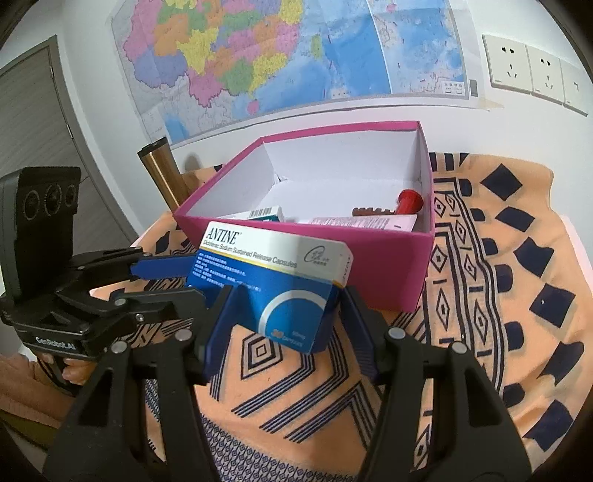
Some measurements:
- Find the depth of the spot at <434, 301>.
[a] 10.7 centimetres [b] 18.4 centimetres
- [b]
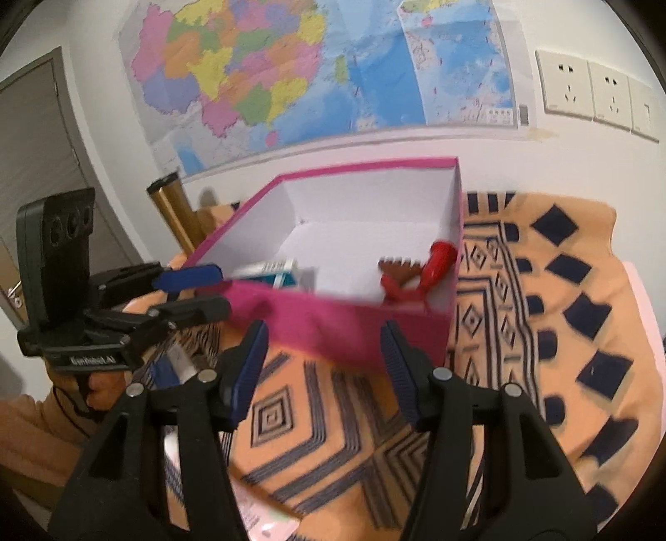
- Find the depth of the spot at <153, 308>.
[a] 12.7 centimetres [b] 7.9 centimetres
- [a]
